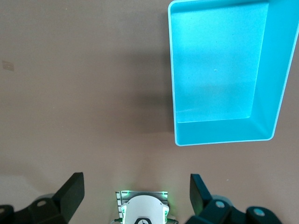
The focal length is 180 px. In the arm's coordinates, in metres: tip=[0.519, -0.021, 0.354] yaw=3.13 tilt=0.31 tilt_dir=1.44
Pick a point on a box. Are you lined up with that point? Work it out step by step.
Box: at (224, 134)
Spot straight below the gripper: (150, 80)
Error right in the picture ~ 0.195 m
Error up in the picture ~ -0.126 m
Picture right, in the arm's axes = (cos(yaw), sin(yaw)) = (cos(3.13), sin(3.13)) = (-1.000, 0.012)
Picture up, in the arm's axes = (-sin(yaw), cos(yaw)) = (-0.012, -1.000)
Move = error right * picture right + error up * picture up = 0.195 * (-1.000, 0.012) + (-0.126) * (-0.012, -1.000) = (-0.193, 0.128) m
Goal = tip + move = (0.519, -0.021) + (-0.193, 0.128) = (0.326, 0.107) m
Length of the move = sqrt((-0.193)**2 + 0.128**2) = 0.232 m
Lined up (within 0.02 m)? 0.232 >= 0.02, so no
